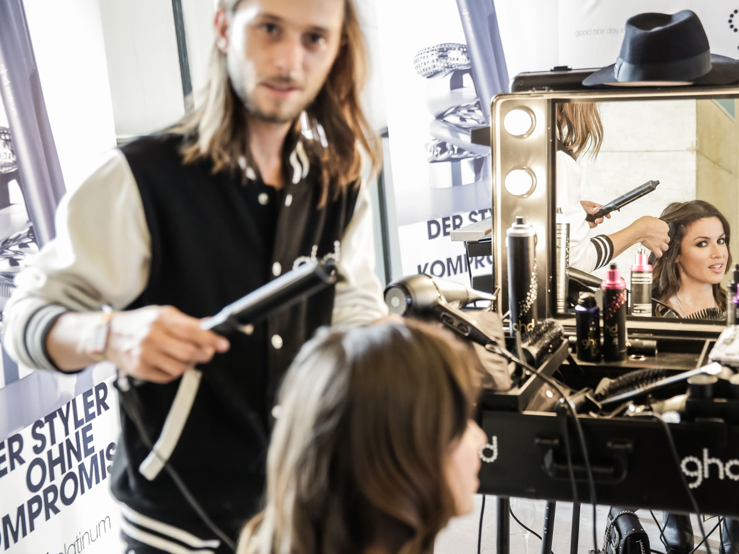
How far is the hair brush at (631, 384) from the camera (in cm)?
125.5
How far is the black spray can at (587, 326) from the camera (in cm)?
135.9
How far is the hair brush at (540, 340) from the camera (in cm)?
134.6
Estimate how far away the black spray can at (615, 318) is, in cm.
135.3
